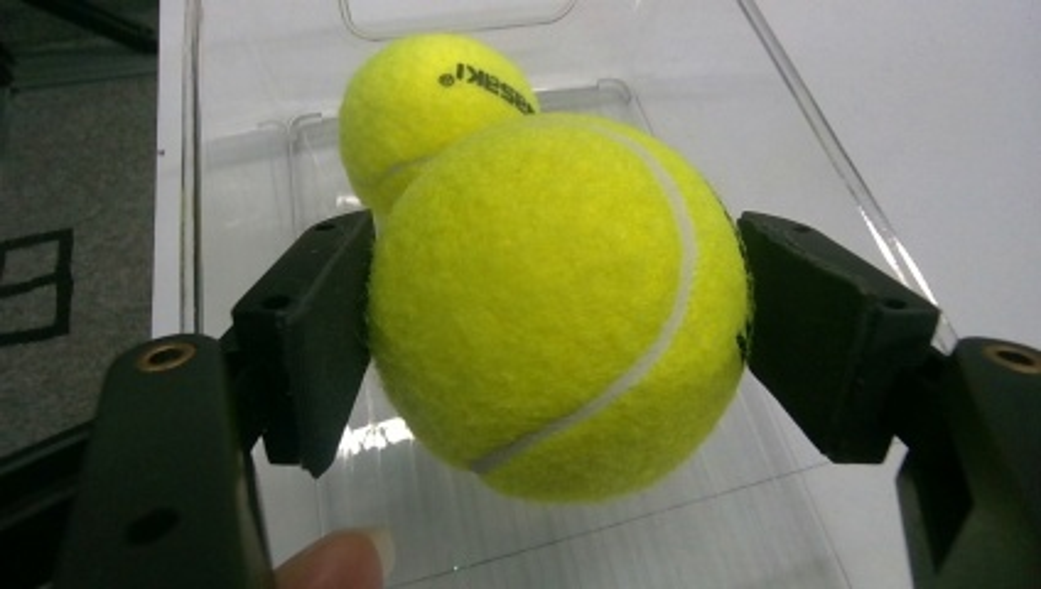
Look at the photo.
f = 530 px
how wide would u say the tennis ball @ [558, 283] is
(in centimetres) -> ~6.4 cm
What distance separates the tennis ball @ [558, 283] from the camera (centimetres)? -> ~7.8 cm
